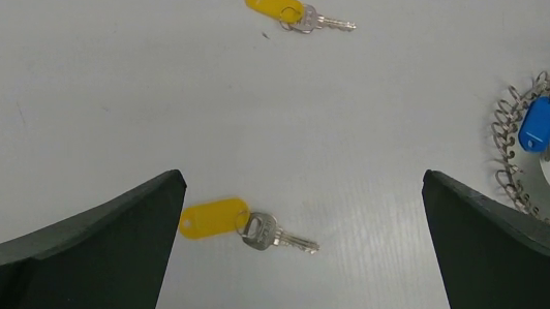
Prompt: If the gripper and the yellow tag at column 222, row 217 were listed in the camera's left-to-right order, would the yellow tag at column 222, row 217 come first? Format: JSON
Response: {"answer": "yes"}

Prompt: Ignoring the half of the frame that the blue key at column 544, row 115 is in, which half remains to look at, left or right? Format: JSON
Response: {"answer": "left"}

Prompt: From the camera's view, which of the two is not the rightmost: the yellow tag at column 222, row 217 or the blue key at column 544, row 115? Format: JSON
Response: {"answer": "the yellow tag"}

